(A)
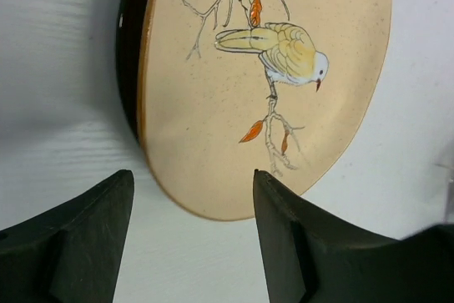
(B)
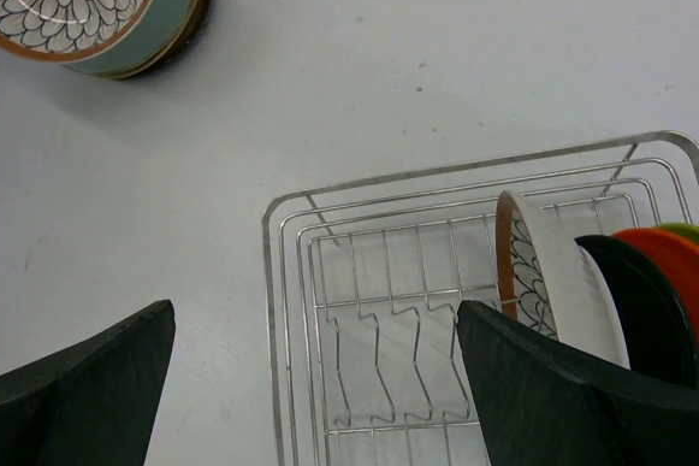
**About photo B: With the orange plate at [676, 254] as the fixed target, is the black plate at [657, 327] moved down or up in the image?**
up

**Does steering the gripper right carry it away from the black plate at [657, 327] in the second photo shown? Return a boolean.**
false

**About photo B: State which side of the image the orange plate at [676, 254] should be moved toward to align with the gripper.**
left

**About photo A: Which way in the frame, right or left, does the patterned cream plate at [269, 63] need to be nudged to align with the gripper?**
left

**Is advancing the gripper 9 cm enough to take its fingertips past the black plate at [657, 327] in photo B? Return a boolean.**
true

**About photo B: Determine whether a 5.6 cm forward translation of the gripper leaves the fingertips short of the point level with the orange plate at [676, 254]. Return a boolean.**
true

